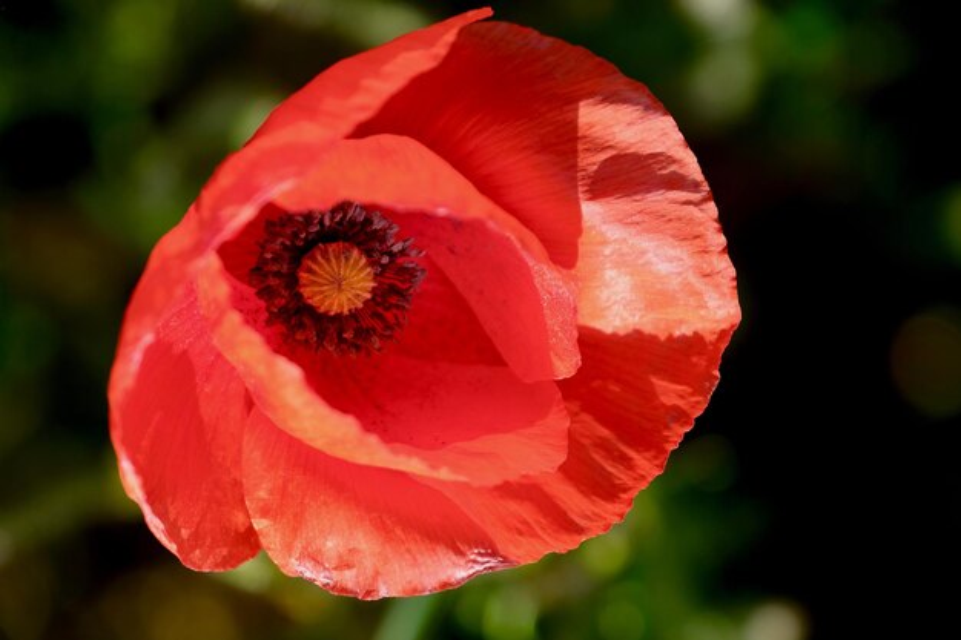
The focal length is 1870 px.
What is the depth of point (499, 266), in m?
0.205
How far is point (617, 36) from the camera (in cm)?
25.8
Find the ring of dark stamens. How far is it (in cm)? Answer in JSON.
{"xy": [379, 258], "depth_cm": 22.4}
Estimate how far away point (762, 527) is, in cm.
27.3
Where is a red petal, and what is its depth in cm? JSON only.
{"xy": [390, 402], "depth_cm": 21.1}
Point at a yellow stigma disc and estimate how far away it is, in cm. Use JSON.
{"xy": [335, 278], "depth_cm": 22.0}
